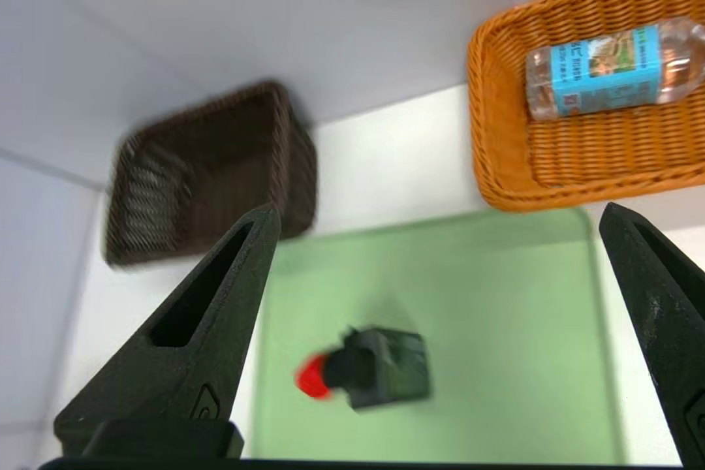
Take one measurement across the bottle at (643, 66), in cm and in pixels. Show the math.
True span ≈ 6.4 cm
Opposite edges: (635, 28), (651, 103)
Span in the image = √((651 - 635)² + (103 - 28)²) = 77 px
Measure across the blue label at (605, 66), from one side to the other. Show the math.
True span ≈ 6.2 cm
Opposite edges: (601, 37), (613, 108)
Span in the image = √((613 - 601)² + (108 - 37)²) = 72 px
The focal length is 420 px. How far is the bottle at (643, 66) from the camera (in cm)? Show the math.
Depth = focal length · true span / span in the image = 420 · 6.4 / 77 = 34.9 cm
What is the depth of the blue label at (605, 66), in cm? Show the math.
Depth = focal length · true span / span in the image = 420 · 6.2 / 72 = 36.2 cm
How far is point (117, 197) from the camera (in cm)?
56.1
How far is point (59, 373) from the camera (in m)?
0.686
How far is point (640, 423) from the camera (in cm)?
33.4
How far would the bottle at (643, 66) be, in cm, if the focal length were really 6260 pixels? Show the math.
Depth = focal length · true span / span in the image = 6260 · 6.4 / 77 = 520.3 cm
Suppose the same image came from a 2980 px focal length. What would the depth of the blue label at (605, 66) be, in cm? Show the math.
Depth = focal length · true span / span in the image = 2980 · 6.2 / 72 = 256.6 cm
